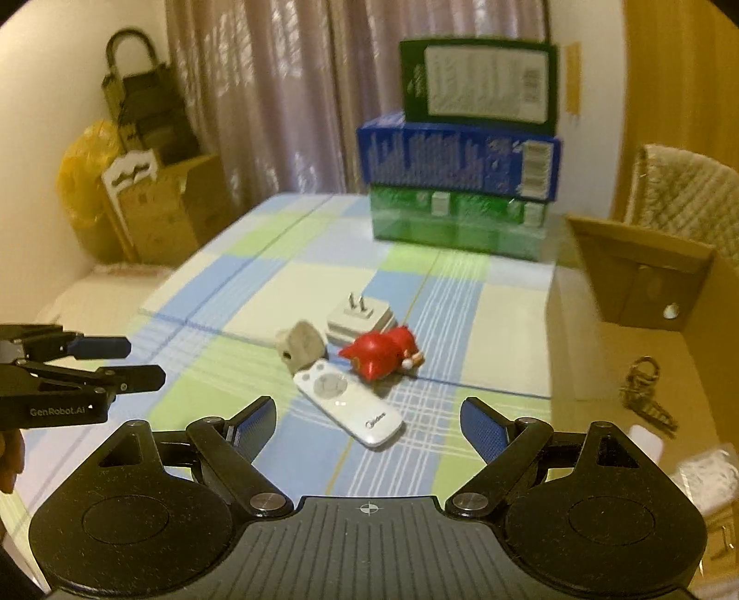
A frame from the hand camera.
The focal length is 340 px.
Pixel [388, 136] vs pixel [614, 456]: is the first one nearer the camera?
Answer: No
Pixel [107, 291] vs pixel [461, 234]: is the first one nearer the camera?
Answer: No
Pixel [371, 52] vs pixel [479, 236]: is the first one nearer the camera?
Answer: No
